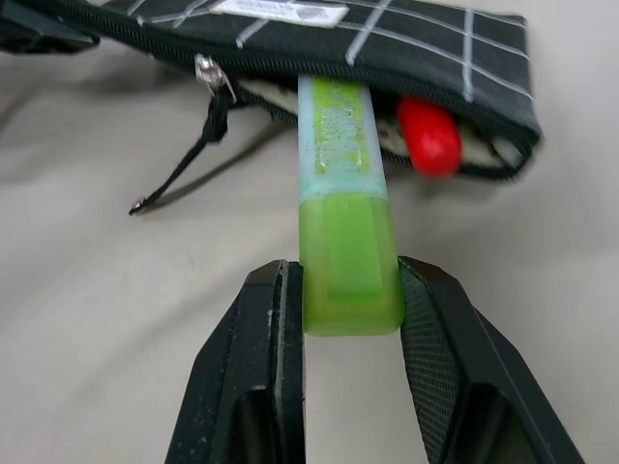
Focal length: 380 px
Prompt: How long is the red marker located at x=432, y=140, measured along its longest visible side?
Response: 0.027 meters

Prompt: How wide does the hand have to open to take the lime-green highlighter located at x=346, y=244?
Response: 0.023 meters

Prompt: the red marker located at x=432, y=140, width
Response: 0.018 meters

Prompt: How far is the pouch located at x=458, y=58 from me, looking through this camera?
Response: 0.134 meters

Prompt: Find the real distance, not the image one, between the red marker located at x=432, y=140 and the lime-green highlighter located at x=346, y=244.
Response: 0.058 meters

